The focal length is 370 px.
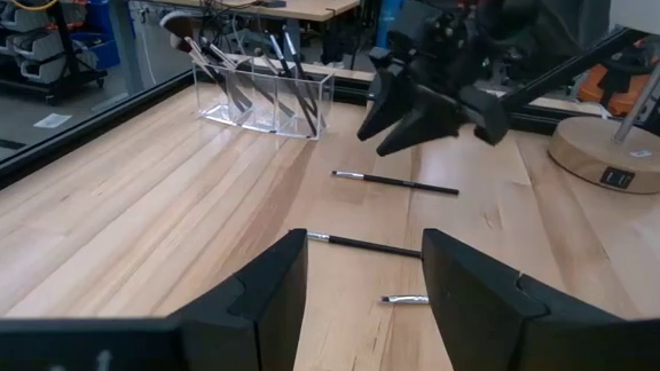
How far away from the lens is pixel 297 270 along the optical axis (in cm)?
8.8

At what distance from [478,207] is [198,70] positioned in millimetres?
386

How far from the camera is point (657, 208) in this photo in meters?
0.41

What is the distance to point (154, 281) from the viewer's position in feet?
0.92

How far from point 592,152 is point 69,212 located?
0.56 meters

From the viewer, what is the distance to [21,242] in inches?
12.09

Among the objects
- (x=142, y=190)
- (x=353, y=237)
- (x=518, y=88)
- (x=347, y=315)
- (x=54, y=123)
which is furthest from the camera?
(x=54, y=123)

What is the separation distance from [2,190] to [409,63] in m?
0.42

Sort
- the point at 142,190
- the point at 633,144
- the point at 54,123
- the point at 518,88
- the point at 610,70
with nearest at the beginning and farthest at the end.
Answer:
1. the point at 142,190
2. the point at 633,144
3. the point at 518,88
4. the point at 54,123
5. the point at 610,70

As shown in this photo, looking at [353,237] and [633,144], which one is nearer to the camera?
[353,237]

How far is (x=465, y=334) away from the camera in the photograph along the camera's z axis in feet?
0.26

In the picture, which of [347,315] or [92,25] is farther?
[92,25]

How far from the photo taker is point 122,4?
2.36 meters

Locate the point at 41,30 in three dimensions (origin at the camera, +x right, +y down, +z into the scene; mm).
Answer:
(-1815, -978, 2323)

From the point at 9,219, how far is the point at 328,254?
0.934 ft

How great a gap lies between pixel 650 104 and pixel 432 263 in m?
0.55

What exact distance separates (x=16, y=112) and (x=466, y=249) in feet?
10.31

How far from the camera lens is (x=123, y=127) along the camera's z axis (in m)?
0.49

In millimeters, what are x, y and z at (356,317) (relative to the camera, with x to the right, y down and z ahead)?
(19, 94, 265)

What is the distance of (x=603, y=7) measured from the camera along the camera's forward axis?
0.29m

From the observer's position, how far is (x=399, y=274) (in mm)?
302

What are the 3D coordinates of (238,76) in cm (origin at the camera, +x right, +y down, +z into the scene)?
(-11.7, -14.0, 47.5)
